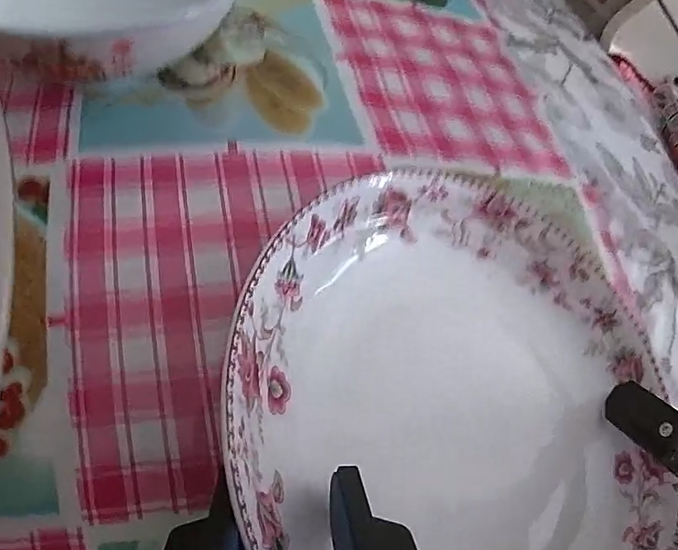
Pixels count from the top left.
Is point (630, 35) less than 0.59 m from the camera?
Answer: yes
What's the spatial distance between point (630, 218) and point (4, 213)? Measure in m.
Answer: 0.303 m
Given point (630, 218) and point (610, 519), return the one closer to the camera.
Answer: point (610, 519)
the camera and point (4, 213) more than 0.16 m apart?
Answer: no
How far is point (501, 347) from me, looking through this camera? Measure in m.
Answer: 0.180 m
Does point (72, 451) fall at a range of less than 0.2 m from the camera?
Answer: yes
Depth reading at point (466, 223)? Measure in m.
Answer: 0.185 m
